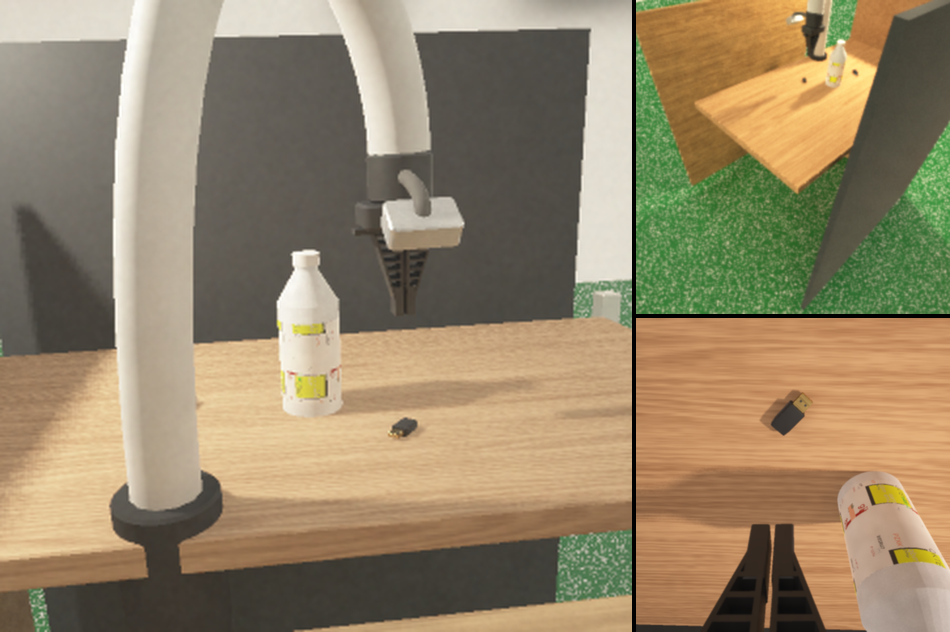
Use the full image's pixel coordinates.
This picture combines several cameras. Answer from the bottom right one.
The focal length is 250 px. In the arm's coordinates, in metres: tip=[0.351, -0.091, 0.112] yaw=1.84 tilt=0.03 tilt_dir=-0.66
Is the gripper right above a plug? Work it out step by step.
Plug: pixel (791, 414)
Spot straight below the gripper: (783, 434)
Gap right in the picture ≈ 0.007 m
Gap up in the picture ≈ 0.023 m
Picture right, in the arm's axes = (cos(yaw), sin(yaw)) = (cos(1.84), sin(1.84)) = (-0.266, 0.964)
Picture up, in the arm's axes = (-sin(yaw), cos(yaw)) = (-0.964, -0.266)
Move = gap right × picture right + gap up × picture up = 0.007 × (-0.266, 0.964) + 0.023 × (-0.964, -0.266) = (-0.024, 0.001) m
New position = tip + move = (0.351, -0.091) + (-0.024, 0.001) = (0.327, -0.090) m
Length of the move = √((-0.024)² + 0.001²) = 0.024 m
Lined up (within 0.02 m)? 0.024 ≥ 0.02, so no
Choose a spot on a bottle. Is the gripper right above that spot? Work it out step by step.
Bottle: pixel (896, 561)
Spot straight below the gripper: (783, 434)
Gap right in the picture ≈ 0.079 m
Gap up in the picture ≈ -0.041 m
Picture right, in the arm's axes = (cos(yaw), sin(yaw)) = (cos(1.84), sin(1.84)) = (-0.266, 0.964)
Picture up, in the arm's axes = (-sin(yaw), cos(yaw)) = (-0.964, -0.266)
Move = gap right × picture right + gap up × picture up = 0.079 × (-0.266, 0.964) + (-0.041) × (-0.964, -0.266) = (0.019, 0.087) m
New position = tip + move = (0.351, -0.091) + (0.019, 0.087) = (0.370, -0.004) m
Length of the move = √(0.019² + 0.087²) = 0.089 m
Lined up (within 0.02 m)? 0.089 ≥ 0.02, so no
